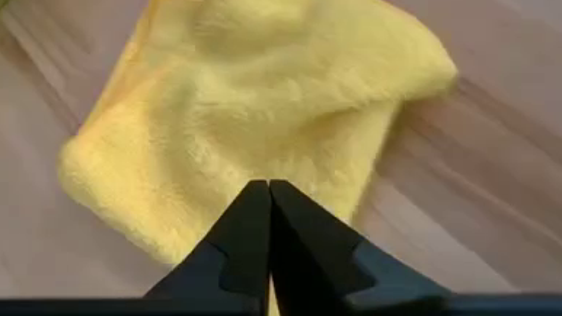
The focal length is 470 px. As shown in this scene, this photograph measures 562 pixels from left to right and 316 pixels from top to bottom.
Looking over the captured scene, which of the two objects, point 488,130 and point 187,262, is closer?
point 187,262

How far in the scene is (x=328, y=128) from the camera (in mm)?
199

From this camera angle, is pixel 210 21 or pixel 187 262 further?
pixel 210 21

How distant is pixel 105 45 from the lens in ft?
0.919

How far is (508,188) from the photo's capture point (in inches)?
7.33

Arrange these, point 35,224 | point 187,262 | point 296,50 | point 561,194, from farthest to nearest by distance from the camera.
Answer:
point 35,224
point 296,50
point 561,194
point 187,262

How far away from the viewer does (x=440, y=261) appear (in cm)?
18.8

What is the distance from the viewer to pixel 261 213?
86 millimetres

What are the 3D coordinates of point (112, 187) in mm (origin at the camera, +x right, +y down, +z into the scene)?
(-75, 13, 205)

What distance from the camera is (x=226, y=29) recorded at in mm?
215

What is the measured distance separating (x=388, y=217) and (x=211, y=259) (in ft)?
0.461

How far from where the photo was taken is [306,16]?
206 mm

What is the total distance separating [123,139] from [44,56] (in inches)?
5.34

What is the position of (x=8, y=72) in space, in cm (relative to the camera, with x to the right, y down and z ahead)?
(-19.2, -6.0, 30.7)

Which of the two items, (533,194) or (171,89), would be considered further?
(171,89)

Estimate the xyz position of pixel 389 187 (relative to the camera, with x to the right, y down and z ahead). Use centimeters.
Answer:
(4.3, 1.1, 20.1)

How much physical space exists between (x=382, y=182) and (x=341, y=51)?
2.23 inches

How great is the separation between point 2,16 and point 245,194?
1.074 ft

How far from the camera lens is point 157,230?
0.203m

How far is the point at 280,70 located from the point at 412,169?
2.67 inches

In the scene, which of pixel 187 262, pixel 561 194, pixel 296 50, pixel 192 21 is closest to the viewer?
pixel 187 262

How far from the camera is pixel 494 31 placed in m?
0.202

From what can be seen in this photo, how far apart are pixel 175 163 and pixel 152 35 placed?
7.8 centimetres
